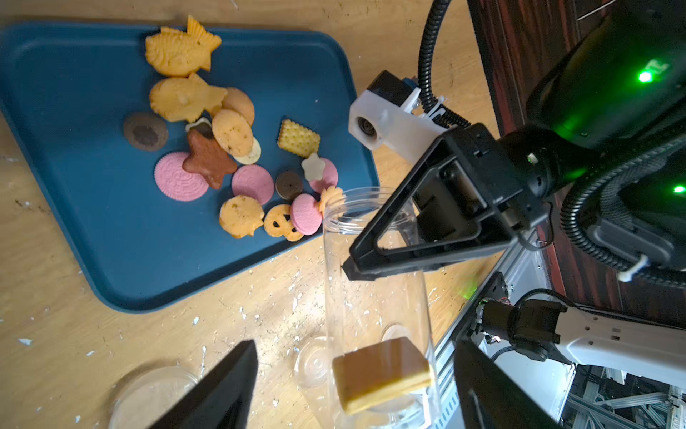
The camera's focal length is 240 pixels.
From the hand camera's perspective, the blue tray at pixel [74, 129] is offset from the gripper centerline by 6.0 cm up.
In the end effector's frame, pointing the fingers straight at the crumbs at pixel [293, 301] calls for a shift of 7.1 cm left and 13.1 cm down.
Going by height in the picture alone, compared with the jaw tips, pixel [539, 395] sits lower.
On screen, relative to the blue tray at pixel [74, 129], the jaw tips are lower.
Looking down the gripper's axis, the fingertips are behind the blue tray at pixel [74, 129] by 13.8 cm.
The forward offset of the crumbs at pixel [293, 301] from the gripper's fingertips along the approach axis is 15.7 cm.
